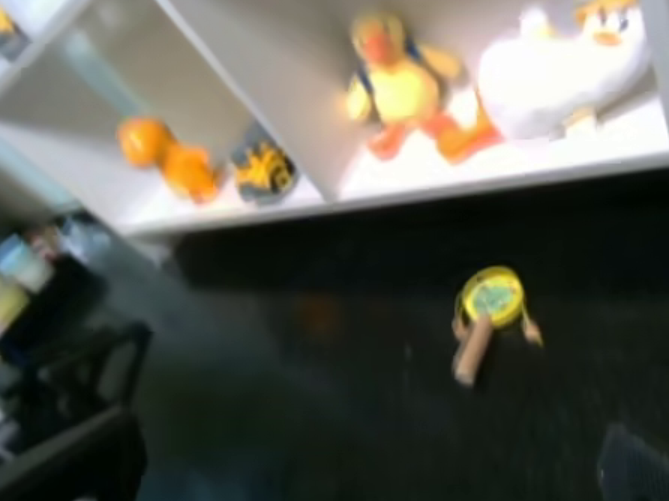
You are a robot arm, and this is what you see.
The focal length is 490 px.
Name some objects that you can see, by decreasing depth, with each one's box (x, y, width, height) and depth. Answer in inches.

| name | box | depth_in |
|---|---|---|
| white shelf | [112, 174, 212, 62] | 30.3 |
| orange toy figure | [118, 117, 102, 87] | 24.7 |
| yellow toy truck | [231, 122, 66, 84] | 21.5 |
| yellow duck toy | [346, 12, 116, 147] | 18.6 |
| yellow rattle drum | [452, 267, 91, 120] | 15.9 |

